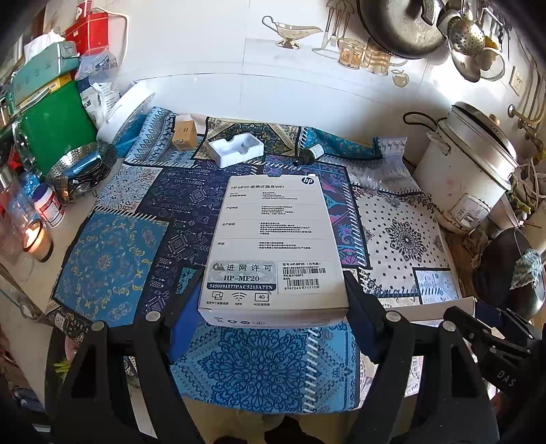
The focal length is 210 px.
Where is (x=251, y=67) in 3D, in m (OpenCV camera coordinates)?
(-0.051, -0.345, 0.381)

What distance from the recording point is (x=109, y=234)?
277 millimetres

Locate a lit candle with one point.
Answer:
(36, 239)

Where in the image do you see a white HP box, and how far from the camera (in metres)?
(273, 239), 0.121 metres

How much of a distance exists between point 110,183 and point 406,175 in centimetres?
64.0

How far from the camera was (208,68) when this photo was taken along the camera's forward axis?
14.96 inches

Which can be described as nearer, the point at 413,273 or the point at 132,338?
the point at 132,338

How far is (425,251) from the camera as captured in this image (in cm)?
34.0

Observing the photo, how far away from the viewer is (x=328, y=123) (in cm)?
46.9

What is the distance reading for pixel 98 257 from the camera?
0.813 feet

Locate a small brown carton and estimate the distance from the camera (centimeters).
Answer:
(184,134), 39.2 centimeters

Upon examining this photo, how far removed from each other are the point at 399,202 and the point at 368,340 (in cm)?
44.6

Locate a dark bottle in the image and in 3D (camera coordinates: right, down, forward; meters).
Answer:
[309,154], at (0.076, -0.140, 0.432)

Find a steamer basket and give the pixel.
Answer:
[80, 167]

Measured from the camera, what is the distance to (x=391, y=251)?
329 mm

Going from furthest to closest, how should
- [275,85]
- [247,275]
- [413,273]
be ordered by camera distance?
1. [275,85]
2. [413,273]
3. [247,275]

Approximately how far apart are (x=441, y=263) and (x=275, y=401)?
1.287 ft

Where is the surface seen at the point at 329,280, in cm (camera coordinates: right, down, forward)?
(2.9, 3.1, 10.2)

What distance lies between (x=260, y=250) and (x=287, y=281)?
0.94 inches

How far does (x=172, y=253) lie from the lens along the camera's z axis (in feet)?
0.916

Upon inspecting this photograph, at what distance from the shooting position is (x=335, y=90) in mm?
405

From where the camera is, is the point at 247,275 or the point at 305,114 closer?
the point at 247,275

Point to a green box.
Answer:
[56,126]
